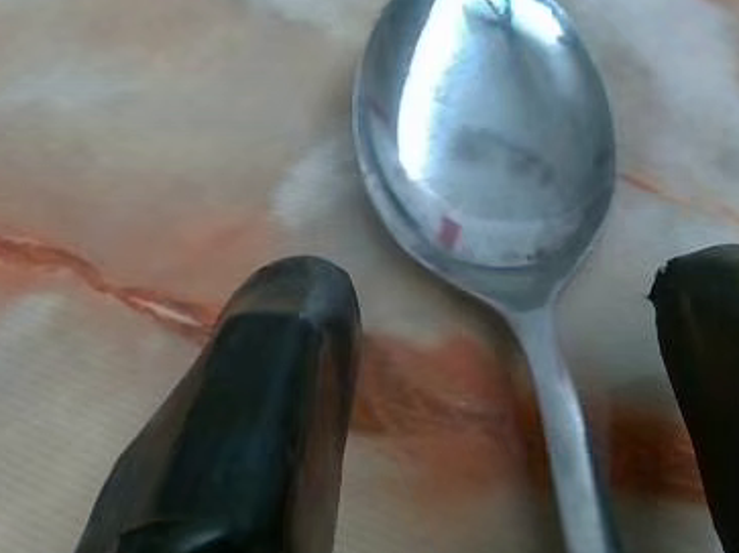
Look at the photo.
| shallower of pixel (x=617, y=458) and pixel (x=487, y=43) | pixel (x=617, y=458) |
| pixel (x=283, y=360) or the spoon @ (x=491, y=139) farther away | spoon @ (x=491, y=139) |
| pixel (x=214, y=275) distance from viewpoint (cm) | 12.8 |
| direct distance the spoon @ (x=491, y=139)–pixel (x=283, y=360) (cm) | 6.7 |
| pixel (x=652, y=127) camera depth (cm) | 14.1 |
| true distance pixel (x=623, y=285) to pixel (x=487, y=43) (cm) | 4.4 |
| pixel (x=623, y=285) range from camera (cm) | 12.2 |
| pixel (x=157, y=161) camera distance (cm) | 14.5 |
